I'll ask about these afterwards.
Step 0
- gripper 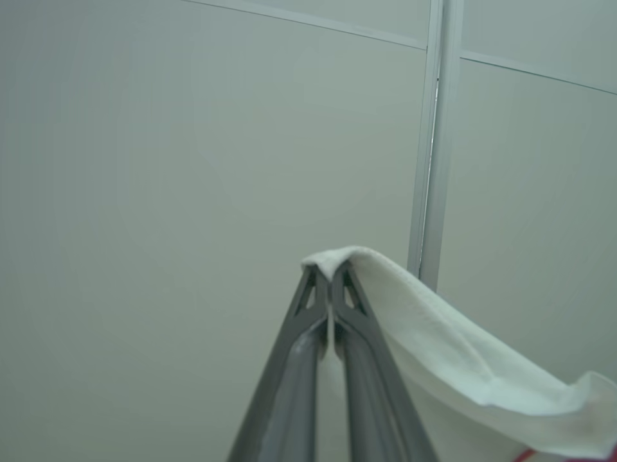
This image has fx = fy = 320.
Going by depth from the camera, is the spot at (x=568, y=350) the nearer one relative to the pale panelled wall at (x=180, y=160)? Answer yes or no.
no
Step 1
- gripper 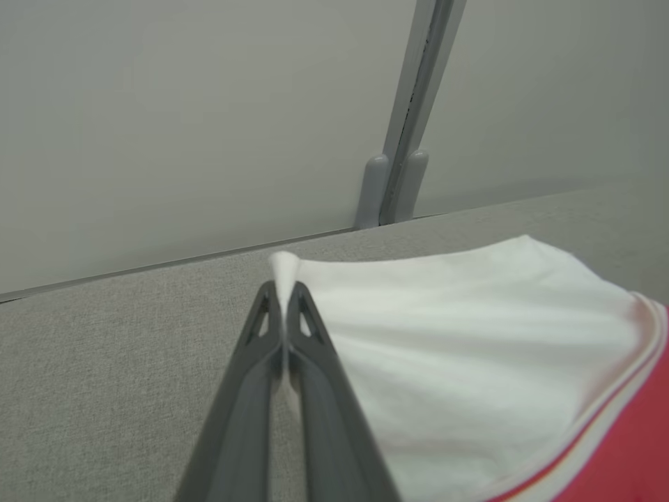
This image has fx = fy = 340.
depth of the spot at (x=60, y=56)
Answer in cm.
roughly 33.3 cm
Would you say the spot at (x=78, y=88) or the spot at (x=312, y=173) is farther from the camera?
the spot at (x=312, y=173)
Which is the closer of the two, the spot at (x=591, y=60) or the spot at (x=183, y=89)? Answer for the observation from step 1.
the spot at (x=183, y=89)
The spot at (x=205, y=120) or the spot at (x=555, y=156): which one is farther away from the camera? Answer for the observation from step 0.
the spot at (x=555, y=156)
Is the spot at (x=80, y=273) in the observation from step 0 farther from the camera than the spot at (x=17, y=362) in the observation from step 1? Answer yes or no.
yes
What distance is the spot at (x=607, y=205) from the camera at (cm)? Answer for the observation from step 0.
roughly 58.5 cm
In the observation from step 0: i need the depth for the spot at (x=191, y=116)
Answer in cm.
roughly 47.8 cm
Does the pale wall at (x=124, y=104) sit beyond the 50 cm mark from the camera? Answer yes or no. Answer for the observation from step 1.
no
